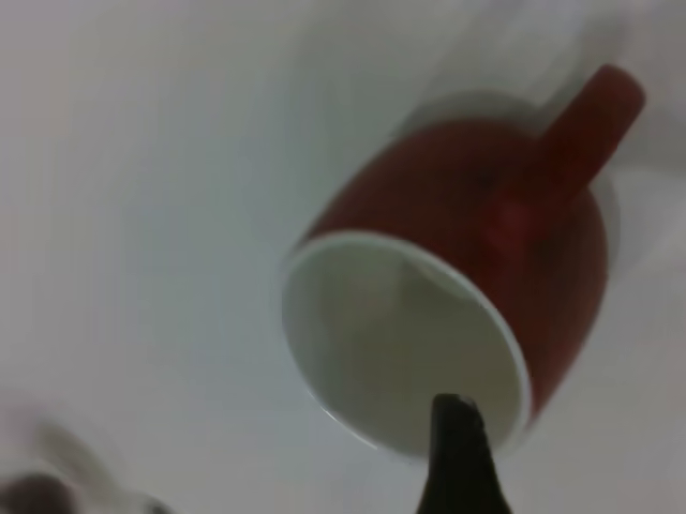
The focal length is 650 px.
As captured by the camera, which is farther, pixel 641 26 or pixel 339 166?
pixel 339 166

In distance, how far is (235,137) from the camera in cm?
26.3

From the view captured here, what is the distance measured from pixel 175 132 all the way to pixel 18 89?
0.087 m

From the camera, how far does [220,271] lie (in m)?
0.306

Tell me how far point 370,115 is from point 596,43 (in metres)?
0.076

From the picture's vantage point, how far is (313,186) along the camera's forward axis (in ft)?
0.845

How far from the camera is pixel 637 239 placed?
210 millimetres

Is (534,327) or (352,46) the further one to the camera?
(352,46)

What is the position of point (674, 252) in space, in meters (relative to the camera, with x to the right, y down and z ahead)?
(0.106, -0.003, 0.207)

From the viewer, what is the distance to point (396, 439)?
8.00 inches

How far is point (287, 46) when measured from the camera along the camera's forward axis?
0.761 feet

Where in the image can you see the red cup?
[482,214]

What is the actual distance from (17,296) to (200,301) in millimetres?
143

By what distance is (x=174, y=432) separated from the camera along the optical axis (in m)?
0.397

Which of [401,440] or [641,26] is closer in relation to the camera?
[641,26]

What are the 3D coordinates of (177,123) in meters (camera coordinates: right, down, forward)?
(-0.067, -0.058, 0.273)

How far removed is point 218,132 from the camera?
0.265 meters

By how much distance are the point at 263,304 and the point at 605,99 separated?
0.577 ft
